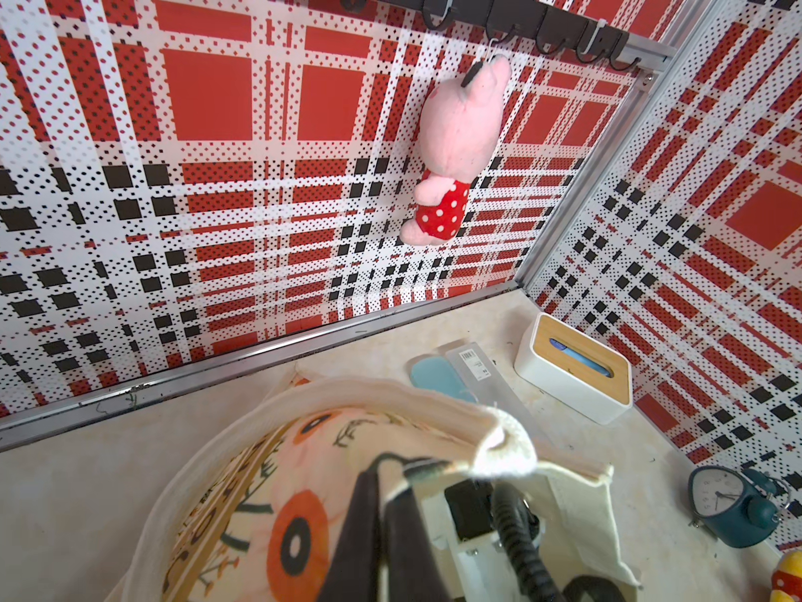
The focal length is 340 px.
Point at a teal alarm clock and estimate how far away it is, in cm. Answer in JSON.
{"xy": [734, 500], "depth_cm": 47.2}
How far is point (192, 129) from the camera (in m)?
0.31
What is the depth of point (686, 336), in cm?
61.6
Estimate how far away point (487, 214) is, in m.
0.65
